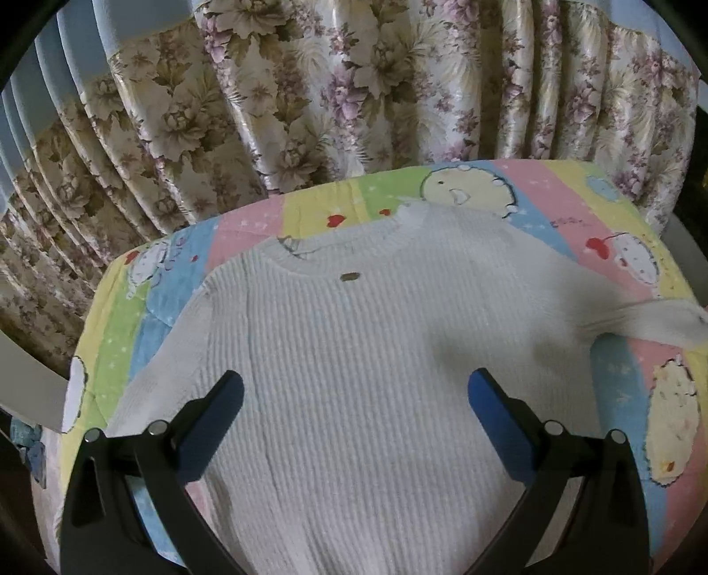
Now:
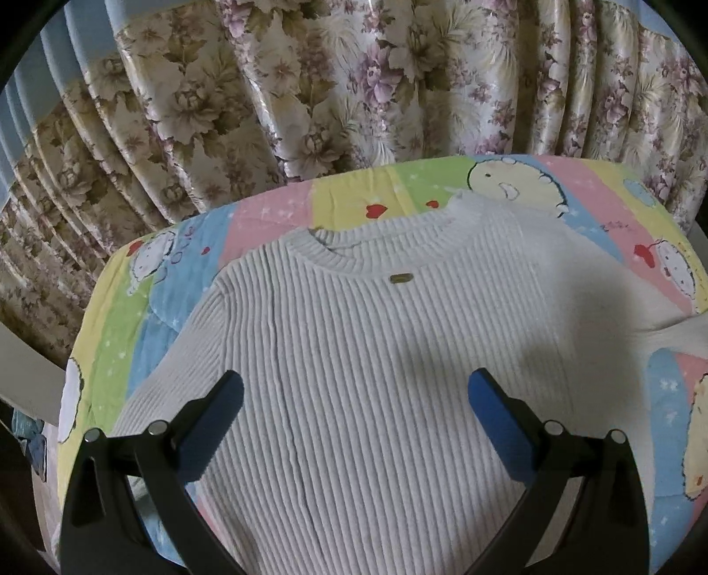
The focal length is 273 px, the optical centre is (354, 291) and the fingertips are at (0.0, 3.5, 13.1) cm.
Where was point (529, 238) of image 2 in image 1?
[468, 238]
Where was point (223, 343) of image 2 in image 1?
[207, 335]
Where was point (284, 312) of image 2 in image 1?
[256, 308]
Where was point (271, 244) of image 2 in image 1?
[247, 252]
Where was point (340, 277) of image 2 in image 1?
[301, 278]
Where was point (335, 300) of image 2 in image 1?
[296, 297]
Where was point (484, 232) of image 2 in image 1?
[426, 235]
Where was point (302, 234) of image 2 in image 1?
[272, 243]
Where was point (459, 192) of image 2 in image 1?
[408, 201]
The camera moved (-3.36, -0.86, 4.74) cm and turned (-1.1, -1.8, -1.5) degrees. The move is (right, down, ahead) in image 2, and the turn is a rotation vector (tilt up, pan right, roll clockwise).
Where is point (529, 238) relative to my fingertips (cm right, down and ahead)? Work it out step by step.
Match in image 1: (468, 238)
Lens distortion: too large to triangulate
Depth ≈ 21.5 cm
Right of the camera ≈ 16.5 cm
Down from the camera ≈ -5.0 cm
From the fingertips = (right, down, depth) - fingertips = (16.5, -5.0, 21.5) - (0.0, 3.5, 13.1) = (16.5, -8.5, 8.4) cm
Between the fingers? no
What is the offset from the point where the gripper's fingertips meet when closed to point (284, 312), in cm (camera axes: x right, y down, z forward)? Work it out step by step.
Match in image 1: (256, 308)
Lens distortion: too large to triangulate
Depth ≈ 21.8 cm
Right of the camera ≈ -5.8 cm
Down from the camera ≈ 1.8 cm
From the fingertips = (right, down, depth) - fingertips = (-5.8, 1.8, 21.8) - (0.0, 3.5, 13.1) = (-5.8, -1.7, 8.7) cm
Between the fingers? no
